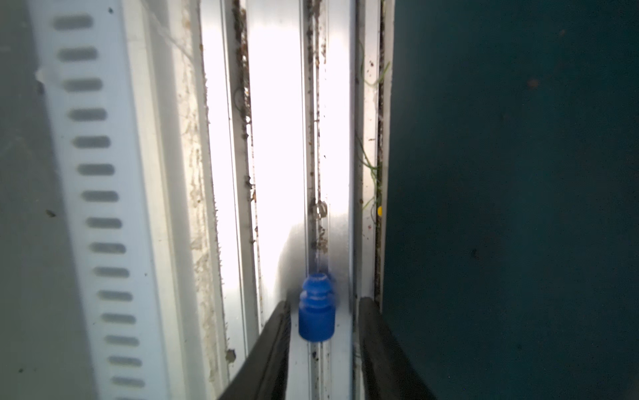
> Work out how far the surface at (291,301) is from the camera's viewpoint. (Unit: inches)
Around 3.8 inches.
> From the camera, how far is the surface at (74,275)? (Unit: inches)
Around 4.1 inches.
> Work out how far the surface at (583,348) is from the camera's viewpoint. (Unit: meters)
Around 0.087 meters.
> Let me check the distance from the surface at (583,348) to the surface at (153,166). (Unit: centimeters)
Around 18.4 centimeters.
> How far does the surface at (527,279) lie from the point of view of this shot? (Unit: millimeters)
Around 86 millimeters.
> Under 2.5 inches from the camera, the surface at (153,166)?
Nope.
